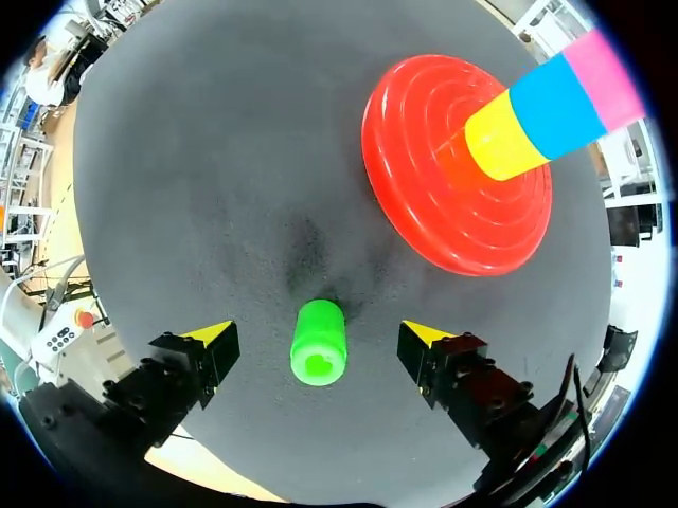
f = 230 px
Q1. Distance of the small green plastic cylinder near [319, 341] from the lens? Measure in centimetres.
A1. Roughly 8.3 centimetres from the viewpoint.

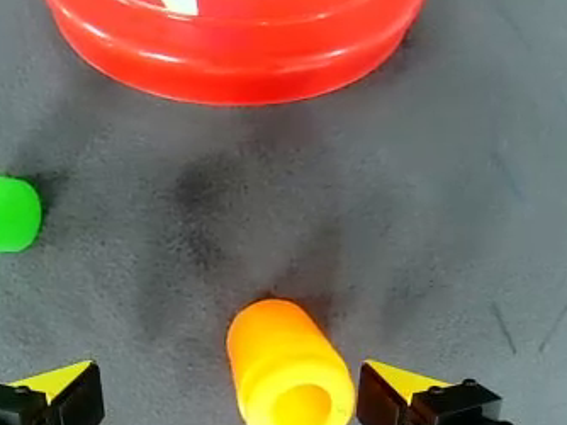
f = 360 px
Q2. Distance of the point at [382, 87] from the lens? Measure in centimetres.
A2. Roughly 13.5 centimetres from the viewpoint.

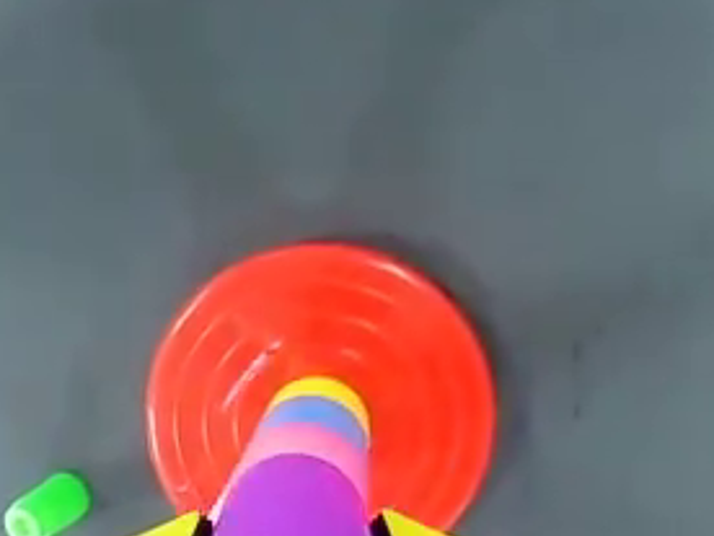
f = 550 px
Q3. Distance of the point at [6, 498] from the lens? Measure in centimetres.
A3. Roughly 26.0 centimetres from the viewpoint.

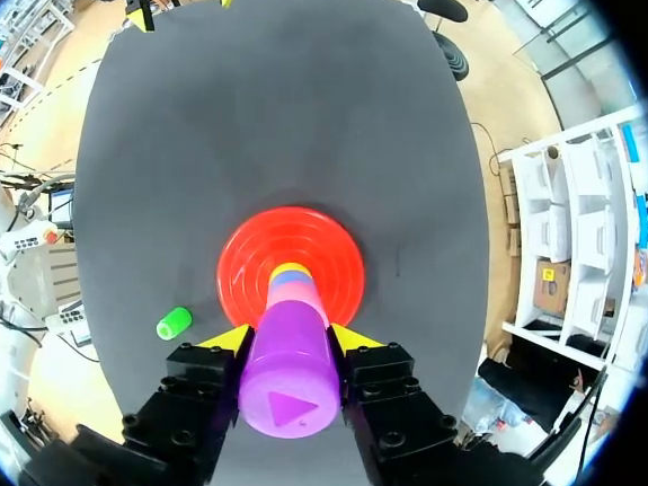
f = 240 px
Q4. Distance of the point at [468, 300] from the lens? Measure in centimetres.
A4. Roughly 31.7 centimetres from the viewpoint.

